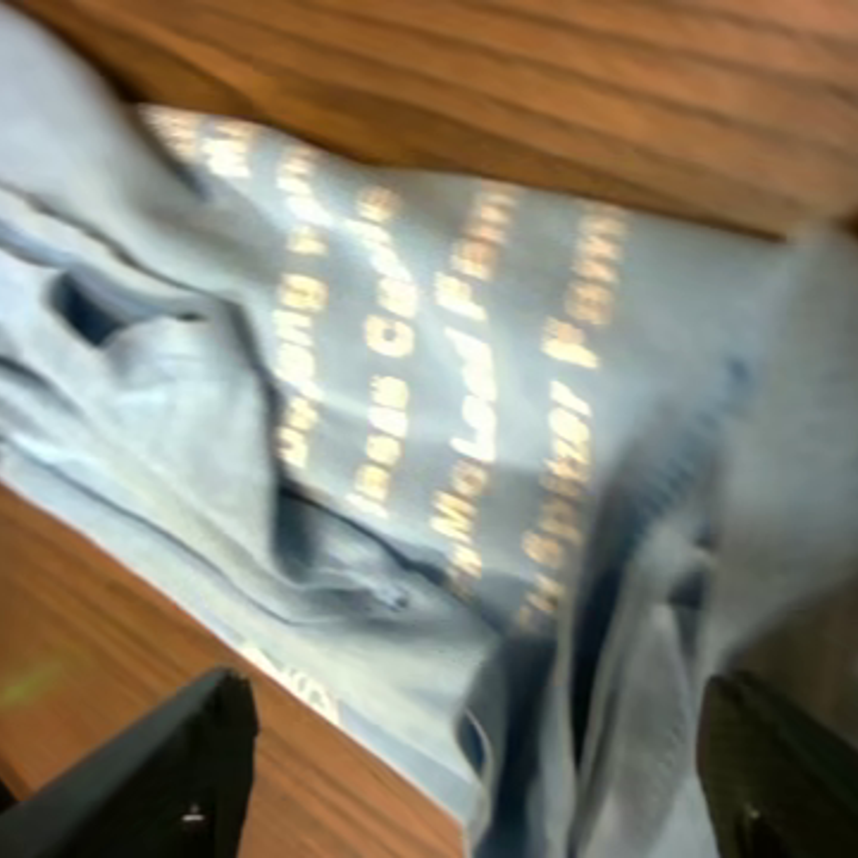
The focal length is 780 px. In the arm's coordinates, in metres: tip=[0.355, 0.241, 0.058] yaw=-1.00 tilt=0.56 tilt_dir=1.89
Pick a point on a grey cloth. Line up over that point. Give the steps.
Grey cloth: at (537, 451)
Where the gripper would land: (612, 567)
Gap right in the image ≈ -0.020 m
Gap up in the image ≈ 0.014 m
Image right, in the arm's axes = (cos(yaw), sin(yaw)) = (cos(-1.00), sin(-1.00)) = (0.540, -0.841)
Image up, in the arm's axes = (-sin(yaw), cos(yaw)) = (0.841, 0.540)
Move = gap right × image right + gap up × image up = -0.020 × (0.540, -0.841) + 0.014 × (0.841, 0.540) = (0.001, 0.024) m
New position = tip + move = (0.355, 0.241) + (0.001, 0.024) = (0.356, 0.265) m
Distance to move = √(0.001² + 0.024²) = 0.024 m
Already lined up (within 0.02 m)? 0.024 ≥ 0.02, so no
